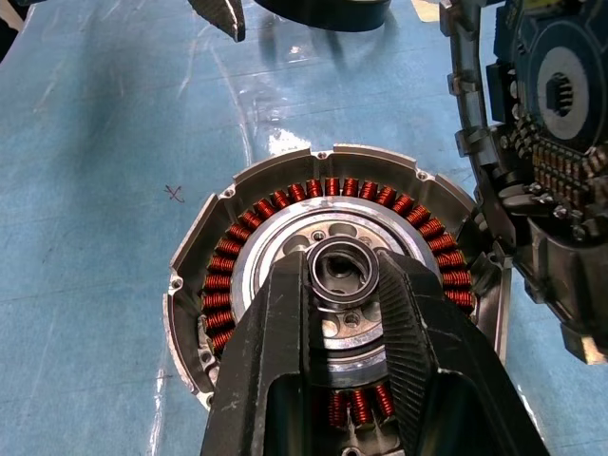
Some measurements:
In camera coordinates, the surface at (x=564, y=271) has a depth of 7.5 centimetres.
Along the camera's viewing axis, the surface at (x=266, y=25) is 23.4 centimetres out.
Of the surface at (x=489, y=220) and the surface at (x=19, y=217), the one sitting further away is the surface at (x=19, y=217).
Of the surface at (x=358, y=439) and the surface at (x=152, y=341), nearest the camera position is the surface at (x=358, y=439).
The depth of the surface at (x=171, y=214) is 15.8 centimetres.
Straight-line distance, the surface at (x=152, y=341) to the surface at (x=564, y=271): 12.1 centimetres.
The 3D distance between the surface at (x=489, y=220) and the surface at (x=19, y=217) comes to 18.7 centimetres.
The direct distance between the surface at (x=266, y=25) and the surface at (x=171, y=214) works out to 14.9 centimetres.
